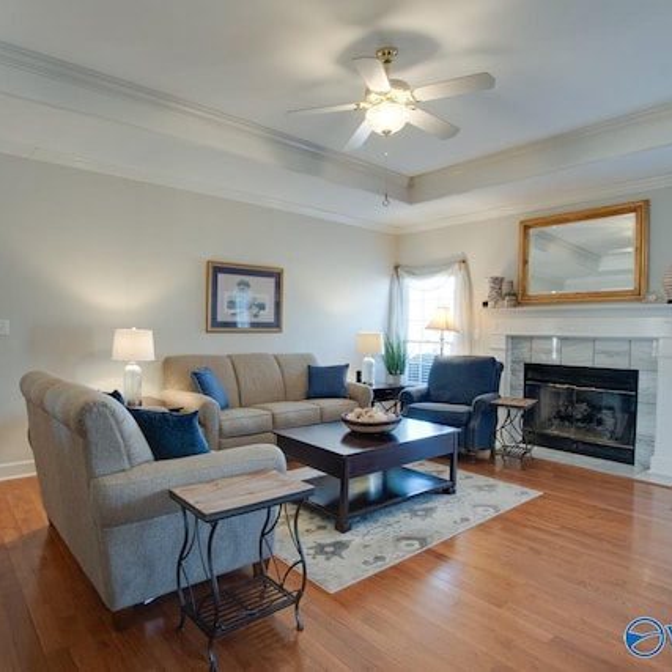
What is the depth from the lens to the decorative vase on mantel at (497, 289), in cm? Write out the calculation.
Edge pixels: (496, 275), (495, 307)
Physical size across the view ≈ 34.7 cm
Apparent size = √((496 - 495)² + (307 - 275)²) = 32 px
Focal length ≈ 490 px
Depth = focal length · physical size / apparent size = 490 · 34.7 / 32 = 531.3 cm
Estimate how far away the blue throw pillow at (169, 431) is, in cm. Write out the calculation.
Edge pixels: (128, 408), (209, 451)
Physical size across the view ≈ 42.7 cm
Apparent size = √((209 - 128)² + (451 - 408)²) = 92 px
Depth = focal length · physical size / apparent size = 490 · 42.7 / 92 = 227.4 cm
